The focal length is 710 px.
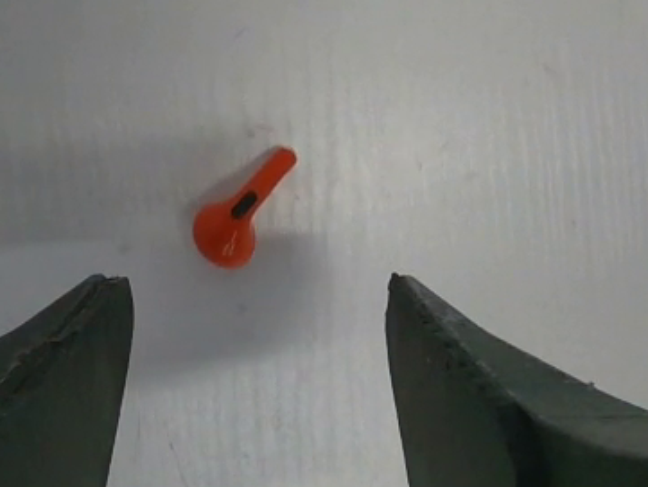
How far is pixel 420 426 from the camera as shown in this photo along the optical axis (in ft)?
0.389

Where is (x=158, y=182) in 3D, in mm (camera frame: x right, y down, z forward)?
(-40, -15, 166)

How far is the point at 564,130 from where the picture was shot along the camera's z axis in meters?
0.195

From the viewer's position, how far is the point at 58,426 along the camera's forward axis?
96 millimetres

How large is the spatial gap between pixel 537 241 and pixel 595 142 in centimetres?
3.1

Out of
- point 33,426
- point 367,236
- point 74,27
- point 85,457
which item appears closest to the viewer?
point 33,426

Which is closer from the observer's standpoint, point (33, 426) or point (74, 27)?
point (33, 426)

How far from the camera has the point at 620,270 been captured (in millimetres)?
207

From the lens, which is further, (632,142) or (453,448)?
(632,142)

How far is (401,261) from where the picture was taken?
18.7cm

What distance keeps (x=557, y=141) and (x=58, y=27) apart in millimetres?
132

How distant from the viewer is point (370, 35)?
0.575 ft

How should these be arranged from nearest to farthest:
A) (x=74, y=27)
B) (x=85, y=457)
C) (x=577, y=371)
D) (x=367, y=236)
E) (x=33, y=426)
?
(x=33, y=426), (x=85, y=457), (x=74, y=27), (x=367, y=236), (x=577, y=371)

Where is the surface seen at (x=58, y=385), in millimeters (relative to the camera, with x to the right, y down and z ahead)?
(-37, 20, 96)

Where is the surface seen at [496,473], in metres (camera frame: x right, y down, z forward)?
(0.019, 0.025, 0.081)

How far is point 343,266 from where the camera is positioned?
0.183 m

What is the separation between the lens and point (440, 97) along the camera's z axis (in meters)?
0.183

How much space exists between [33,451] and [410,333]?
6.5 centimetres

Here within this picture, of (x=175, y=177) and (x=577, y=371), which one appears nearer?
(x=175, y=177)

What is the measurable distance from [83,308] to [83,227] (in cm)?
5.0

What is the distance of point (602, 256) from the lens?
205 mm

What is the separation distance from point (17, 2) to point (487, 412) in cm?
13.2

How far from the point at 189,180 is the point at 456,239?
0.073m
